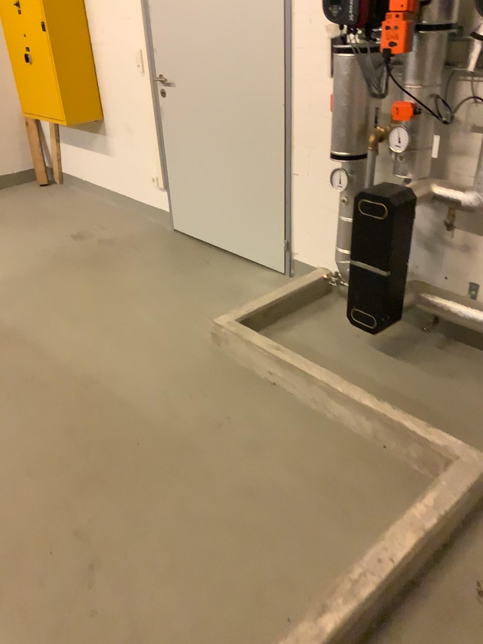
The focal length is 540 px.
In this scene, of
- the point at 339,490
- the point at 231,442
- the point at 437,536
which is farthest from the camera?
the point at 231,442

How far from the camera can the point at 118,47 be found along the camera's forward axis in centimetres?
363

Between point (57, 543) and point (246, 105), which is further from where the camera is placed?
point (246, 105)

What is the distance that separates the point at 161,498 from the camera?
1.79 meters

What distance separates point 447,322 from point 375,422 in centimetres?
77

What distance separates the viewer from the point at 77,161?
4844mm

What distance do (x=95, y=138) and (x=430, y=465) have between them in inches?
148

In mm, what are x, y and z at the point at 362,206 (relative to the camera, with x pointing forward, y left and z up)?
(2049, -465, 415)

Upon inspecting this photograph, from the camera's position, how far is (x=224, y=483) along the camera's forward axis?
1.83 m

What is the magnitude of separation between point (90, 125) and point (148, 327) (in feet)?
7.31

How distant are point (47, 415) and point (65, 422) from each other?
0.33ft

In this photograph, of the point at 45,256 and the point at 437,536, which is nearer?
the point at 437,536

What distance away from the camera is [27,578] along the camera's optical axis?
5.10 feet

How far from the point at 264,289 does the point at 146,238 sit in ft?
3.93

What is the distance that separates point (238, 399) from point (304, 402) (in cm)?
27

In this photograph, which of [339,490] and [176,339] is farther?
[176,339]

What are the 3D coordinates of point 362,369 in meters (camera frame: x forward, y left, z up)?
(2.34, -0.53, -0.24)

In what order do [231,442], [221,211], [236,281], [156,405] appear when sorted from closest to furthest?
[231,442]
[156,405]
[236,281]
[221,211]

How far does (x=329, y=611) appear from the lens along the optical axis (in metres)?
1.42

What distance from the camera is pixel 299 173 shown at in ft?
9.23

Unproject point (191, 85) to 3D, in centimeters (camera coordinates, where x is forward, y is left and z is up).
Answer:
(324, 30, 138)

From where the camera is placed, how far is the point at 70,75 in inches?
155

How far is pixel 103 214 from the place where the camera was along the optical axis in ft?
14.1
